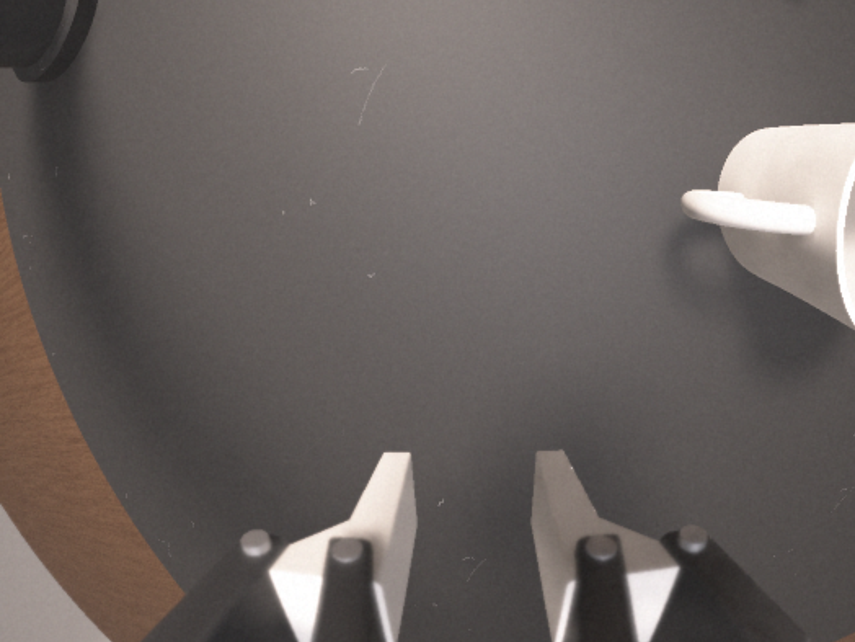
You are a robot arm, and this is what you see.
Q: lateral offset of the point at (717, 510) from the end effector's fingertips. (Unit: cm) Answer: right 16.5
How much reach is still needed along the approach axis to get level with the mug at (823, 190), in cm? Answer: 3.2
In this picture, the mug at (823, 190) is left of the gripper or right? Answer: right
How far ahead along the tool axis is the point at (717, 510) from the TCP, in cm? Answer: 12.5
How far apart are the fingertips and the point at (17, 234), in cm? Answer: 38.7
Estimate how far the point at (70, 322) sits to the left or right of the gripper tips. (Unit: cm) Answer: left 29.2
